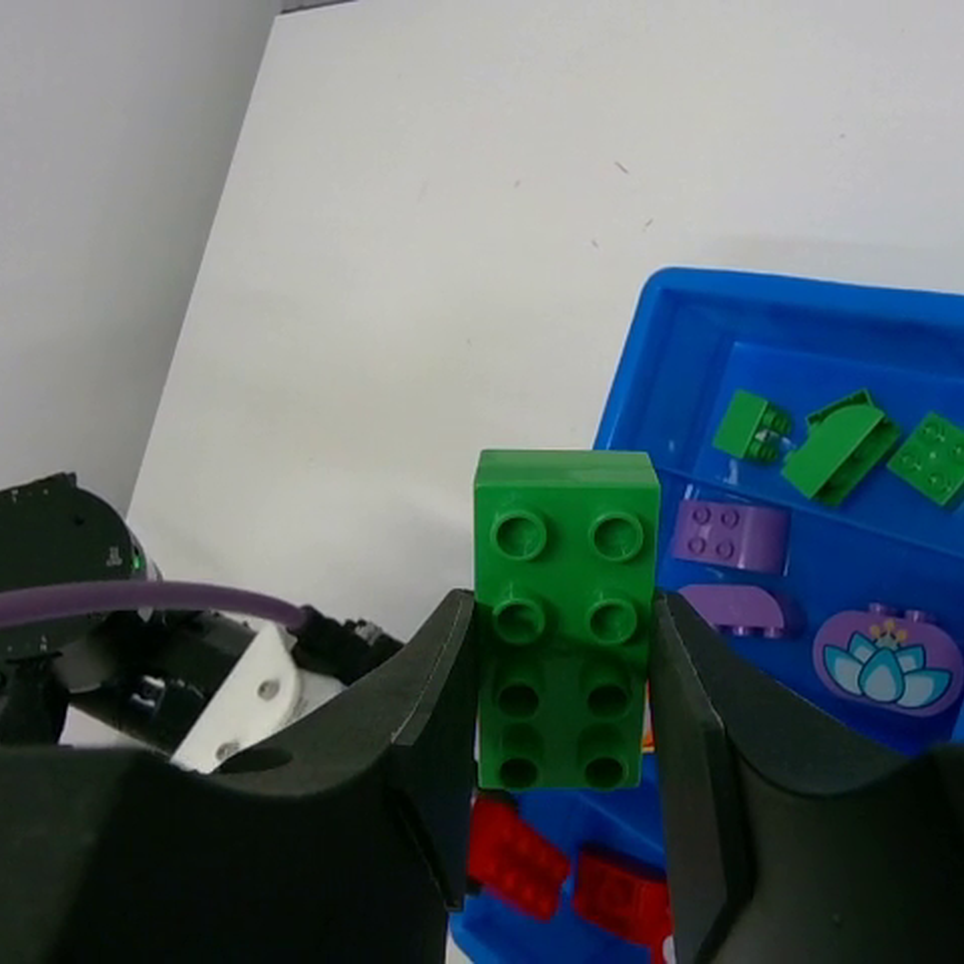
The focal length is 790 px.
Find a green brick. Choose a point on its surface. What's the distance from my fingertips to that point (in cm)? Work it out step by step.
Where the fingertips would meet: pixel (566, 606), depth ≈ 14.9 cm
Green brick: pixel (563, 521), depth ≈ 13.3 cm
Ahead = object depth - fingertip depth = 13.3 - 14.9 = -1.6 cm
Right of the fingertips ≈ 0.0 cm
Down from the fingertips ≈ -1.7 cm
Straight-line distance = sqrt(ahead^2 + right^2 + down^2) = sqrt((-1.6)^2 + 0.0^2 + (-1.7)^2) = 2.3 cm
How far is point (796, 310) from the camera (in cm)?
34.1
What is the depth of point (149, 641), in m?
0.282
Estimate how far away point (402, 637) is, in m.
0.563
